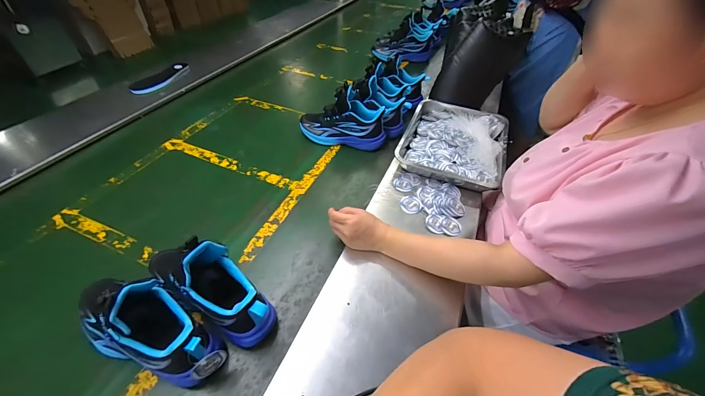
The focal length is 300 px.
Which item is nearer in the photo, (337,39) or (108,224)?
(108,224)

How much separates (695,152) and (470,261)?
0.287 metres

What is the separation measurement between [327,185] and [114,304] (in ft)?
1.546

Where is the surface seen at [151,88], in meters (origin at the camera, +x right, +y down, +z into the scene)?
(-0.653, -0.356, 0.981)

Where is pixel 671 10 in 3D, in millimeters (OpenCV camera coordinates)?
(350, -206, 331)

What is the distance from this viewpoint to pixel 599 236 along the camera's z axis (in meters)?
0.370

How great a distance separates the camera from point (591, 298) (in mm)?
513

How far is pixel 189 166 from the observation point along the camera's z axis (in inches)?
30.40

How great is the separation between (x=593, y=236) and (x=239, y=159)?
0.750 metres

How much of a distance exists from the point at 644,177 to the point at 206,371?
1.982ft

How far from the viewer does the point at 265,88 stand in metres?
1.125

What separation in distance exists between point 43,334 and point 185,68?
95.1cm

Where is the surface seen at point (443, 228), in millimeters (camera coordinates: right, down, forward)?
(190, 64, 628)

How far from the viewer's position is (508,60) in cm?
82.2

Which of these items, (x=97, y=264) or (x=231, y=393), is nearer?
(x=231, y=393)

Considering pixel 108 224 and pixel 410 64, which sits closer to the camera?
pixel 108 224

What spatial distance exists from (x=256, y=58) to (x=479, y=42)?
80.4cm

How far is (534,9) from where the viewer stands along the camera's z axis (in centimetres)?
102.2

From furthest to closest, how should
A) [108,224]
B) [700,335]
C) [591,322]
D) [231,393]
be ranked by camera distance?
[700,335], [108,224], [591,322], [231,393]

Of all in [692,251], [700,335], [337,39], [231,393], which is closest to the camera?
[692,251]

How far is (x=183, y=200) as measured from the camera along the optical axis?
27.63 inches

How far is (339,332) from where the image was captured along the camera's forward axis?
484 mm

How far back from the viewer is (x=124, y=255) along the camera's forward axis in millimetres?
585
